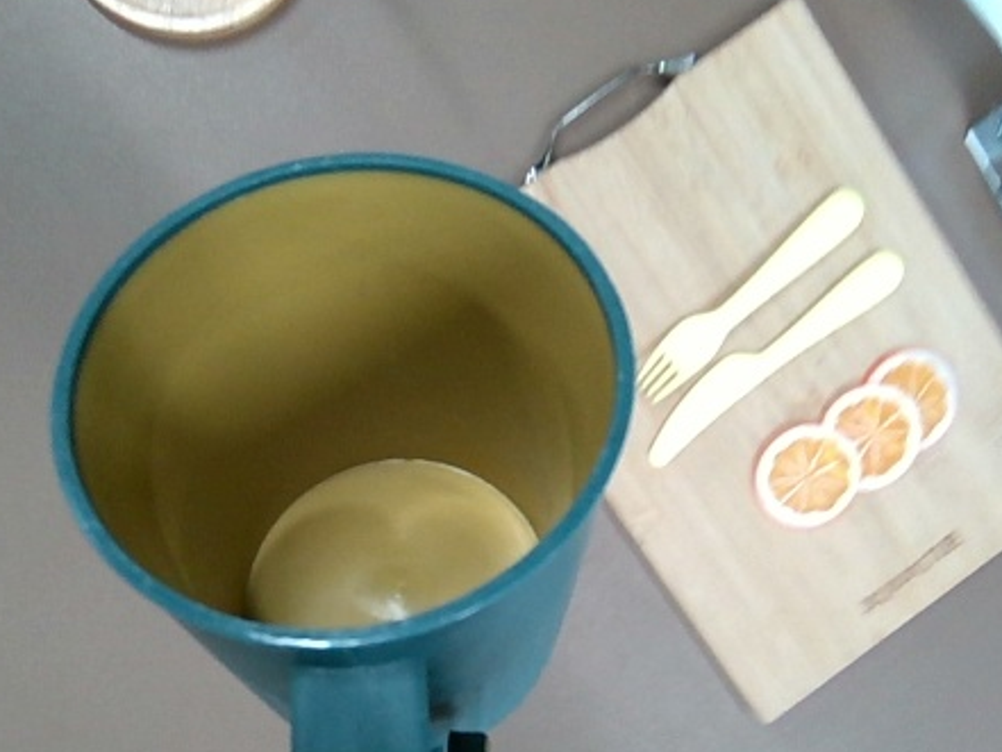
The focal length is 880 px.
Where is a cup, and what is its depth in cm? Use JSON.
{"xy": [335, 316], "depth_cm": 16.8}
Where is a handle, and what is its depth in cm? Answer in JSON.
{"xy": [839, 212], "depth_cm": 47.7}
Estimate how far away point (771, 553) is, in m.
0.499
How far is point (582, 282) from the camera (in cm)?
13.2
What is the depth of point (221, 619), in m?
0.108
